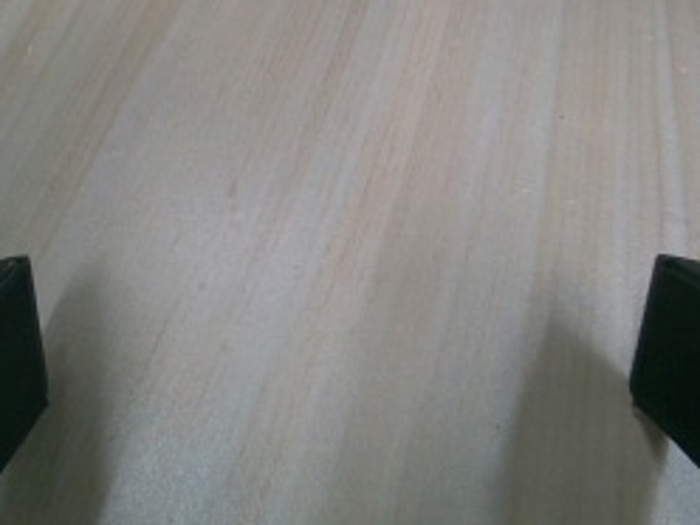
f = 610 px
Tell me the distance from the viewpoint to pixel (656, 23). 14.1 cm, roughly.
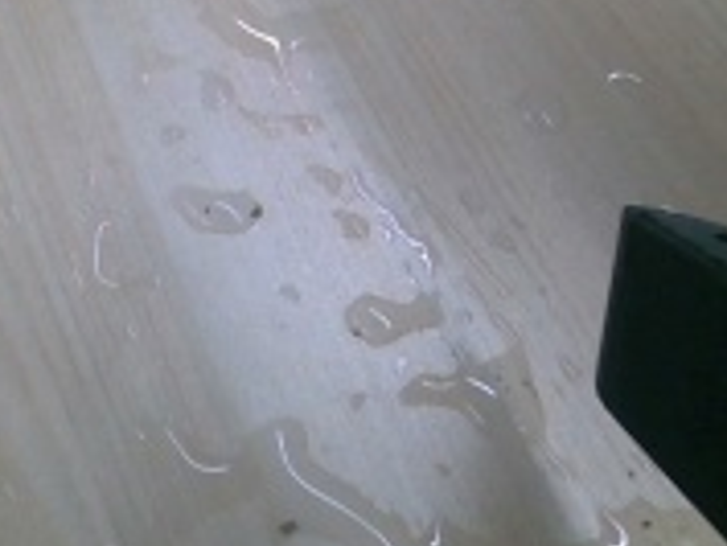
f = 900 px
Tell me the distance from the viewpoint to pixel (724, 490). 7.1 cm, roughly.
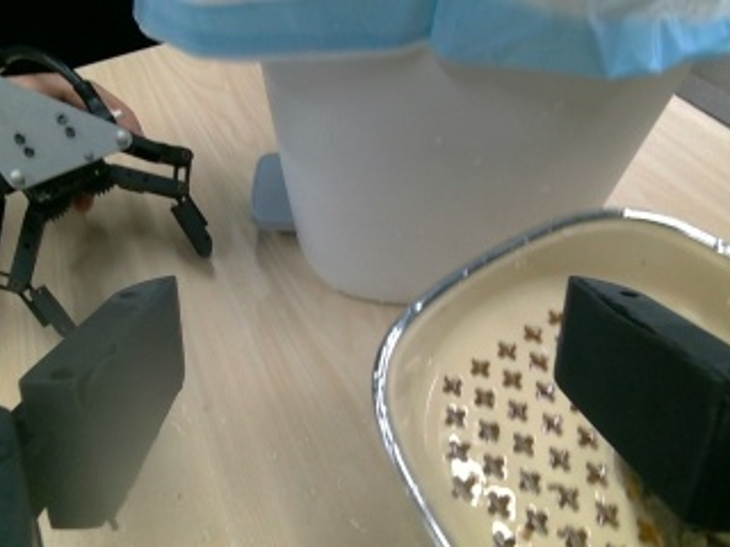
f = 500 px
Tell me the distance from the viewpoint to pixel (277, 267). 33.1 cm, roughly.
